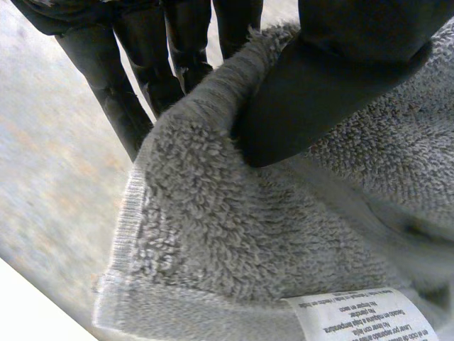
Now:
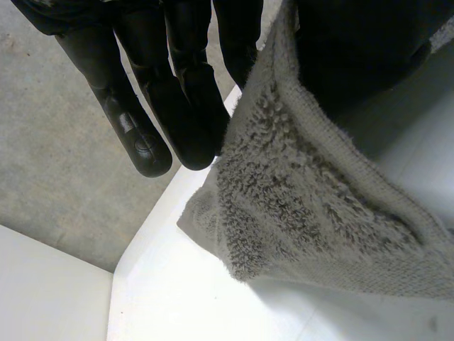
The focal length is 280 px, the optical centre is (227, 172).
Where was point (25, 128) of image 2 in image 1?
[104, 227]
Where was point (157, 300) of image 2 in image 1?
out of view
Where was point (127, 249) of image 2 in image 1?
out of view
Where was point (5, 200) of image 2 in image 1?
[71, 287]
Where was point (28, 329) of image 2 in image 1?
out of view
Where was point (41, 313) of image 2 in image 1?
out of view
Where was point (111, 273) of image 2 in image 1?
out of view
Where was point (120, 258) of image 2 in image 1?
out of view
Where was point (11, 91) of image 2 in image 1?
[102, 197]
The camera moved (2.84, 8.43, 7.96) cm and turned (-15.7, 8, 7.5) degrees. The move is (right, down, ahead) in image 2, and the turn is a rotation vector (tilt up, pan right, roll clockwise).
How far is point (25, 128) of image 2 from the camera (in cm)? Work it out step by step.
Same point in image 1: (104, 227)
Lens distortion: small
Corrected for the turn = (104, 227) rotated by (15.7, -8, -7.5) degrees = (62, 170)
Disparity in y = 170 - 128 = 42 px
Pixels from centre = 170 - 172 = -2 px
Depth = (focal length · move down - pixels from centre · move ahead) / disparity = (280 · 8.43 - (-2) · 7.96) / 42 = (2360.4 - (-15.92)) / 42 = 2376.32 / 42 = 56.6 cm
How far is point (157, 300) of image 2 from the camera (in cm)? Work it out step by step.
Same point in image 1: out of view, so can't triangulate
Depth ≈ 40.3 cm
